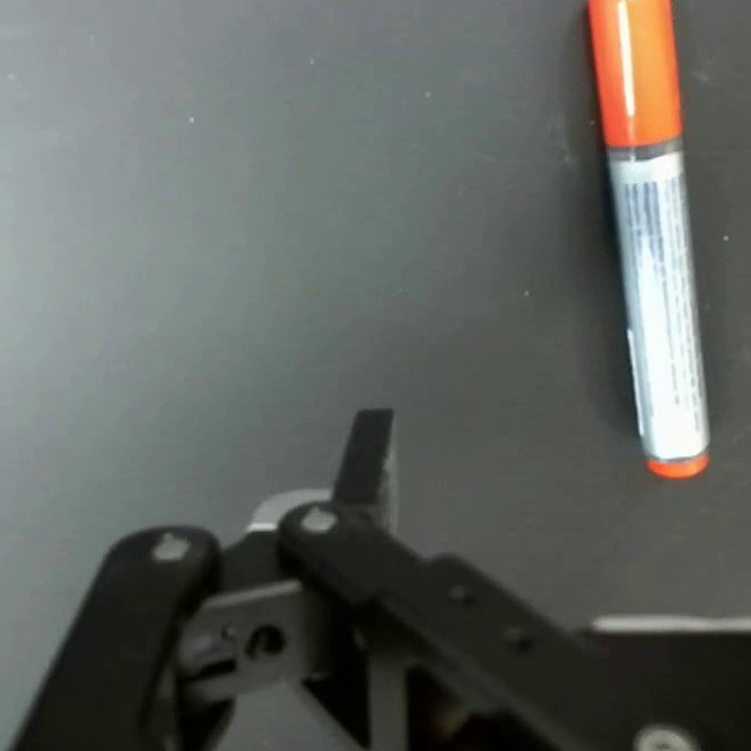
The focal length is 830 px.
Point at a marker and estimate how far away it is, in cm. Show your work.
Location: (637, 77)
Endpoints: (619, 229), (688, 222)
Size in pixels = sqrt((688 - 619)^2 + (229 - 222)^2) = 69 px
True size: about 1.7 cm
Depth = focal length * true size / size in pixels = 830 * 1.7 / 69 = 20.4 cm
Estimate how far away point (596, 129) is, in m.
0.21
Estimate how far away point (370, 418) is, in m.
0.15
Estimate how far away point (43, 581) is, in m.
0.24
